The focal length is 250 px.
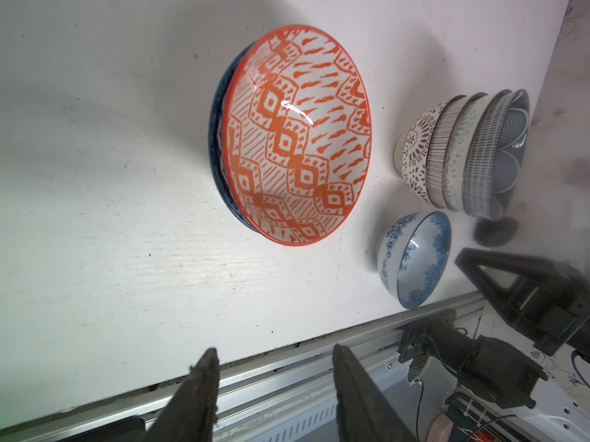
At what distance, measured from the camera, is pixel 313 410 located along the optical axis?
0.344m

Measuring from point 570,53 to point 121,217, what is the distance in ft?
3.112

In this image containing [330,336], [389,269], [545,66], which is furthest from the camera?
[545,66]

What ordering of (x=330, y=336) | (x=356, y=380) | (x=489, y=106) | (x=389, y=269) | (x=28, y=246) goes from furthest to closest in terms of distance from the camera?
1. (x=330, y=336)
2. (x=389, y=269)
3. (x=489, y=106)
4. (x=28, y=246)
5. (x=356, y=380)

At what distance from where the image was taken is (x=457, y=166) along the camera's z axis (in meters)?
0.236

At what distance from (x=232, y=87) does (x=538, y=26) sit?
2.199ft

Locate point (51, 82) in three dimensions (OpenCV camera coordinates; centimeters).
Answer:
(-13.2, -7.0, 12.6)

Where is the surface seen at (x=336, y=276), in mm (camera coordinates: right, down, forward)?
(50, 64, 310)

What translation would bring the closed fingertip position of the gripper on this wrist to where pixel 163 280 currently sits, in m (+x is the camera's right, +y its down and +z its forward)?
(-0.097, -0.006, 0.091)

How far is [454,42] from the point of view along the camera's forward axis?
0.335 m

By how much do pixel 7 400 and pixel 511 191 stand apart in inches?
18.32

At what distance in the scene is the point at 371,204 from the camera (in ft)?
1.037

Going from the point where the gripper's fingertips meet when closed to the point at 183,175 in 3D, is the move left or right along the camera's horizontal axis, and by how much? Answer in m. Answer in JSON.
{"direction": "left", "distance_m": 0.077}

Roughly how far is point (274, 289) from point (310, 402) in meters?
0.185

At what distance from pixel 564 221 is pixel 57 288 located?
91.4cm

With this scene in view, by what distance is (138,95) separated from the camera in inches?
5.90

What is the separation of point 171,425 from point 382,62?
1.041 ft

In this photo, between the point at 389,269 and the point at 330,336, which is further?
the point at 330,336

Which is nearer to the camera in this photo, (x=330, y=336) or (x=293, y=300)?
(x=293, y=300)

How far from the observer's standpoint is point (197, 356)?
0.727ft

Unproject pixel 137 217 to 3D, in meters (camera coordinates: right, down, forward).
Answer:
(-0.109, -0.002, 0.165)

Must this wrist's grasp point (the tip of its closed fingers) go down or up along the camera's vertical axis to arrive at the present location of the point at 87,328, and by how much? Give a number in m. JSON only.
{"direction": "down", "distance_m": 0.020}

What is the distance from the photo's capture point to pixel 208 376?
0.077 meters

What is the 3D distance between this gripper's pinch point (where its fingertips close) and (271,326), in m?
0.181

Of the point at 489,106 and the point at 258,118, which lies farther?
the point at 489,106

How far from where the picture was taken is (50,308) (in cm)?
14.9

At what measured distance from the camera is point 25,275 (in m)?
0.138
